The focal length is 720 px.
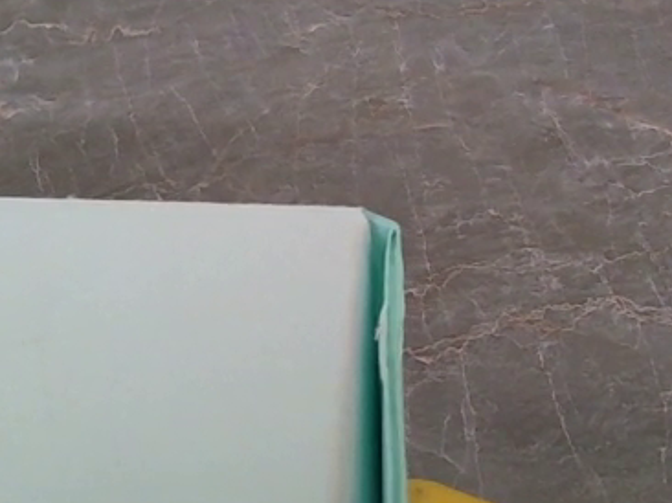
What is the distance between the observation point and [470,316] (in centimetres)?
19.7

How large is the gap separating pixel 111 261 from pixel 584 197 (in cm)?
17.2

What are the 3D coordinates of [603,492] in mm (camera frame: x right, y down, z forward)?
(66, 60, 174)

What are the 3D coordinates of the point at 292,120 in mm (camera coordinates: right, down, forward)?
(-13, -42, 230)

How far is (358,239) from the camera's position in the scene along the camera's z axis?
0.073 m

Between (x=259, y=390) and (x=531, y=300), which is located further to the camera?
(x=531, y=300)

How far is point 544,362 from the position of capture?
19.0cm

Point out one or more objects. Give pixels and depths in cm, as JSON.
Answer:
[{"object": "card", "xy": [65, 382], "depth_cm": 6.4}]

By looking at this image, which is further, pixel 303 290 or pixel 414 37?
pixel 414 37

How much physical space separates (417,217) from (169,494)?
16.2 centimetres

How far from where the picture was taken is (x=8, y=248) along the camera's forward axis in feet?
0.244

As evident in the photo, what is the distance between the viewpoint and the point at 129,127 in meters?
0.230

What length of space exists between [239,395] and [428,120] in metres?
0.179

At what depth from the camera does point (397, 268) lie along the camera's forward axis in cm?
7.5

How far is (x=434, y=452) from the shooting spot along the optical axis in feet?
0.590

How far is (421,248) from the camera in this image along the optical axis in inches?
8.14

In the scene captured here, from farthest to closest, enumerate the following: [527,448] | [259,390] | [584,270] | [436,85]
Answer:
[436,85]
[584,270]
[527,448]
[259,390]

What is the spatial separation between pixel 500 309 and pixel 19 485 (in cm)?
15.6
